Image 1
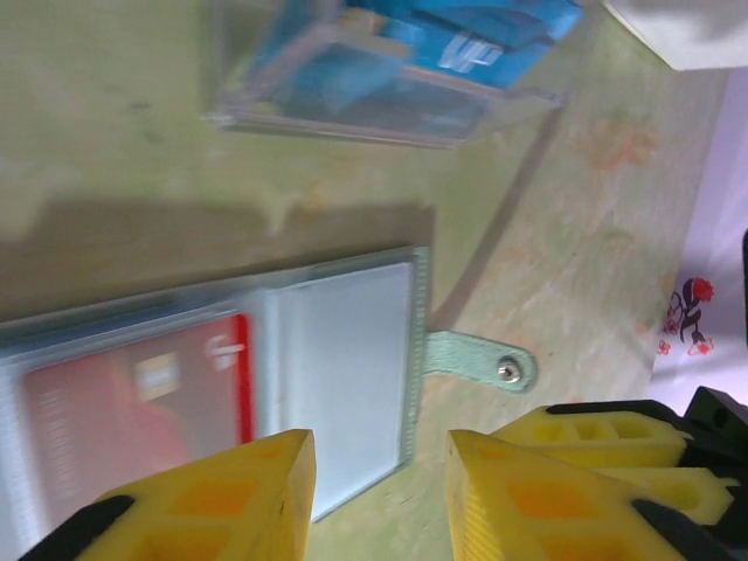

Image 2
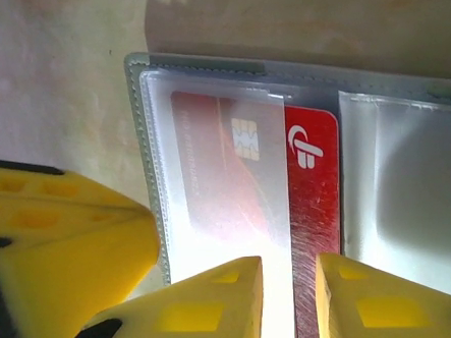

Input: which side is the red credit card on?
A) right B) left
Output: A
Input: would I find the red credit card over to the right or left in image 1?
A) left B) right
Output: A
